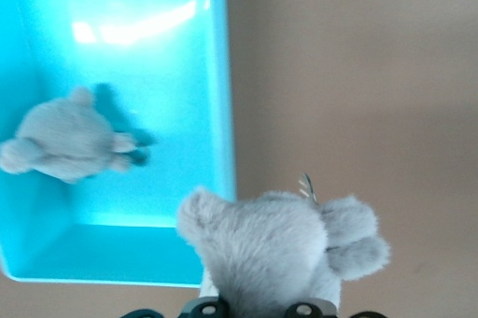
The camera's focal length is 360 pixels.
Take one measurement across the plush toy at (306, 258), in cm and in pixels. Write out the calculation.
Physical size ≈ 8.0 cm
Opposite edges: (202, 295), (376, 234)
Size in pixels = √((376 - 202)² + (295 - 234)²) = 184 px
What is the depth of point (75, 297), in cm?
52.0
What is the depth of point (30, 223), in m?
0.405
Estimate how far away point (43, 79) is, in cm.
40.3
